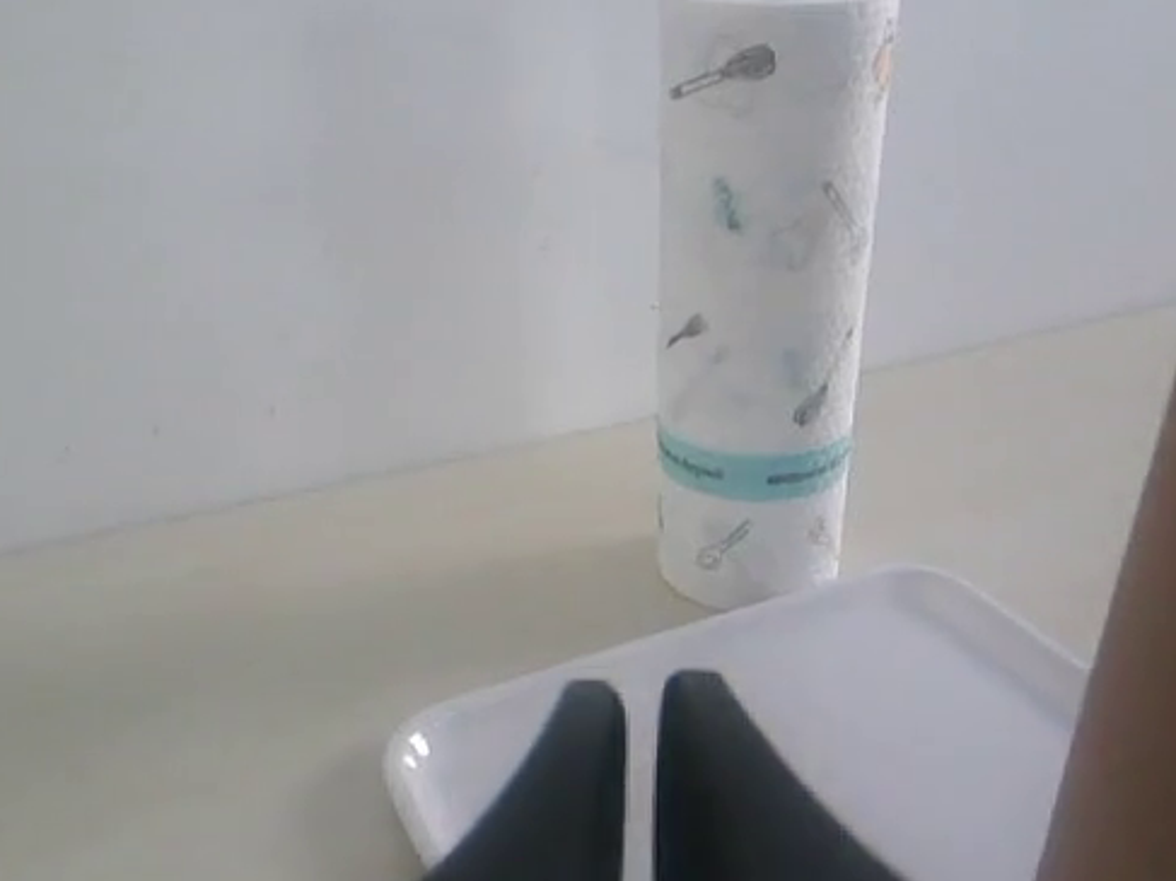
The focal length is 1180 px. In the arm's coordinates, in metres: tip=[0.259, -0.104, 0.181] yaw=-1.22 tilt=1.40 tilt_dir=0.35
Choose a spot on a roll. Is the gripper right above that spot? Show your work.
Roll: pixel (776, 68)
Where the gripper would land: below the picture
Error right in the picture: about 0.044 m
Error up in the picture: about 0.327 m
Picture right, in the arm's axes = (cos(yaw), sin(yaw)) = (cos(-1.22), sin(-1.22)) = (0.344, -0.939)
Picture up, in the arm's axes = (-sin(yaw), cos(yaw)) = (0.939, 0.344)
Move = error right * picture right + error up * picture up = 0.044 * (0.344, -0.939) + 0.327 * (0.939, 0.344) = (0.322, 0.071) m
New position = tip + move = (0.259, -0.104) + (0.322, 0.071) = (0.581, -0.033) m
Length of the move = sqrt(0.322^2 + 0.071^2) = 0.330 m
Lined up (within 0.02 m)? 0.330 >= 0.02, so no
